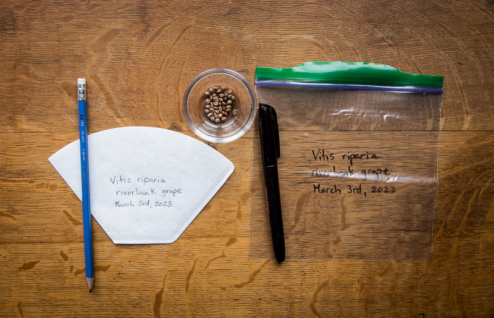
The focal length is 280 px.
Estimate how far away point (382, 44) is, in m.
0.246
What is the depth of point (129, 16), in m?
0.241
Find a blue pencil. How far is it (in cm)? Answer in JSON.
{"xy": [84, 182], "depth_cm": 23.9}
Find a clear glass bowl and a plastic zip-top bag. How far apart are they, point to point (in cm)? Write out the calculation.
Clear glass bowl: at (233, 120), depth ≈ 24.9 cm
Plastic zip-top bag: at (349, 162), depth ≈ 25.1 cm
Difference in the image plane ≈ 11.2 cm
Depth difference = 25.1 - 24.9 = 0.2 cm
Total distance = sqrt(difference in the image plane^2 + depth difference^2) = sqrt(11.2^2 + 0.2^2) = 11.2 cm
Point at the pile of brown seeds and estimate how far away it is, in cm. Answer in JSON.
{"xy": [219, 104], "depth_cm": 24.5}
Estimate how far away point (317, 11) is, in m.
0.243
